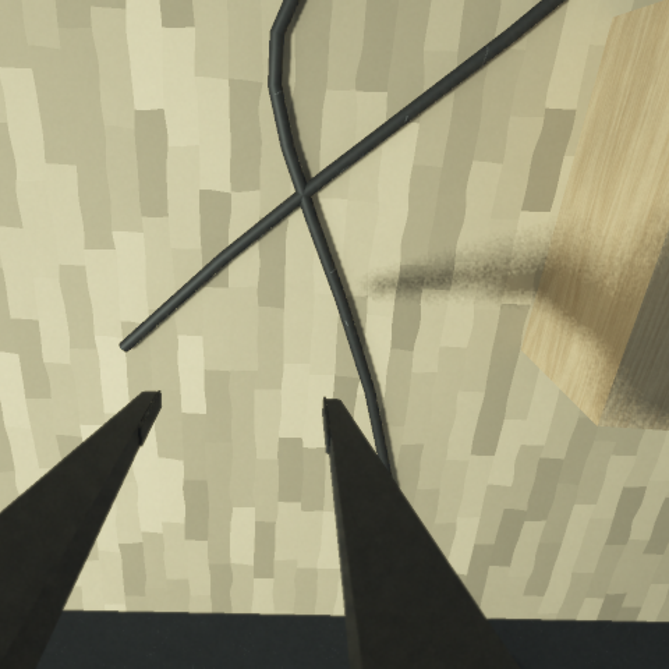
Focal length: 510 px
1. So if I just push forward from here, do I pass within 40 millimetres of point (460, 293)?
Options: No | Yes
No
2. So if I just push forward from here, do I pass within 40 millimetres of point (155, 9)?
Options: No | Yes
No
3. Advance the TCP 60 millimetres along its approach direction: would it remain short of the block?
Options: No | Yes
No
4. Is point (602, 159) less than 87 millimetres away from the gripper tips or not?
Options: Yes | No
No
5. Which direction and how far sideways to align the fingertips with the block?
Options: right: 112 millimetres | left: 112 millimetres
right: 112 millimetres
